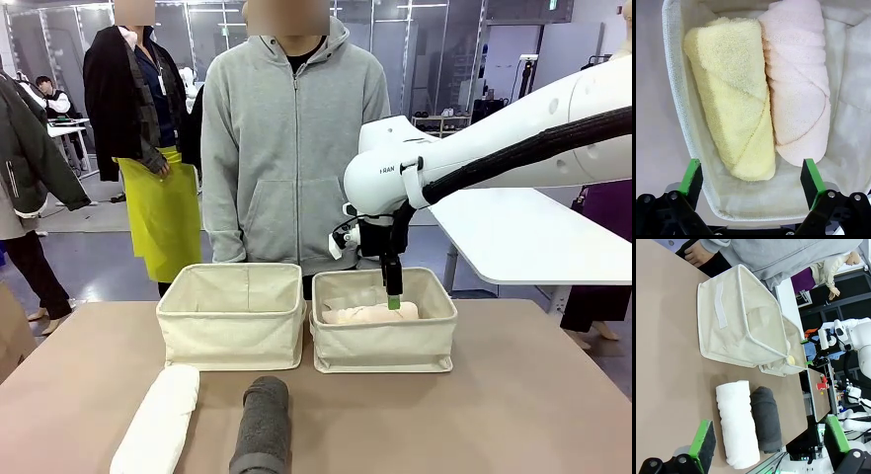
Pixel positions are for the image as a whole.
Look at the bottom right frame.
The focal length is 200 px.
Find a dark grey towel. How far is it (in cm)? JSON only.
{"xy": [767, 419], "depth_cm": 59.0}
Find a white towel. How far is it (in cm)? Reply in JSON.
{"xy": [736, 422], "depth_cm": 44.3}
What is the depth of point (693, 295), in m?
0.482
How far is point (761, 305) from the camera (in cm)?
69.1
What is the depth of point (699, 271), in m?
0.524
